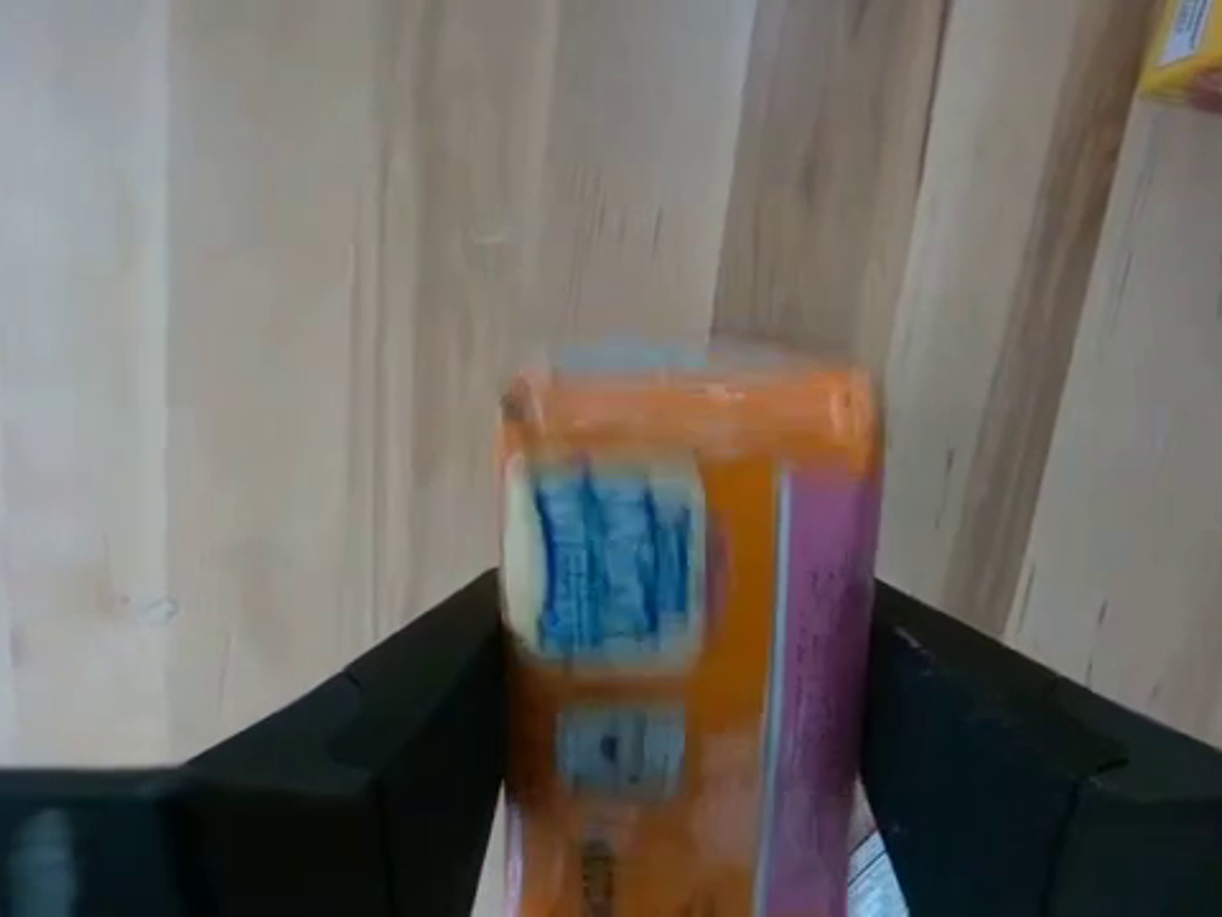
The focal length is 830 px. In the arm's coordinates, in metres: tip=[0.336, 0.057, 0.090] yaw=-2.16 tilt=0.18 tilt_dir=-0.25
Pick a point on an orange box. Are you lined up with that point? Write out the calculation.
Orange box: at (691, 459)
Going straight down, the gripper lands at: (685, 609)
Error right in the image ≈ -0.001 m
Error up in the image ≈ 0.025 m
Image right, in the arm's axes = (cos(yaw), sin(yaw)) = (cos(-2.16), sin(-2.16)) = (-0.556, -0.831)
Image up, in the arm's axes = (-sin(yaw), cos(yaw)) = (0.831, -0.556)
Move = error right · image right + error up · image up = -0.001 · (-0.556, -0.831) + 0.025 · (0.831, -0.556) = (0.021, -0.013) m
Goal = tip + move = (0.336, 0.057) + (0.021, -0.013) = (0.357, 0.044) m
Length of the move = √(0.021² + (-0.013)²) = 0.025 m
Lined up (within 0.02 m)? 0.025 ≥ 0.02, so no
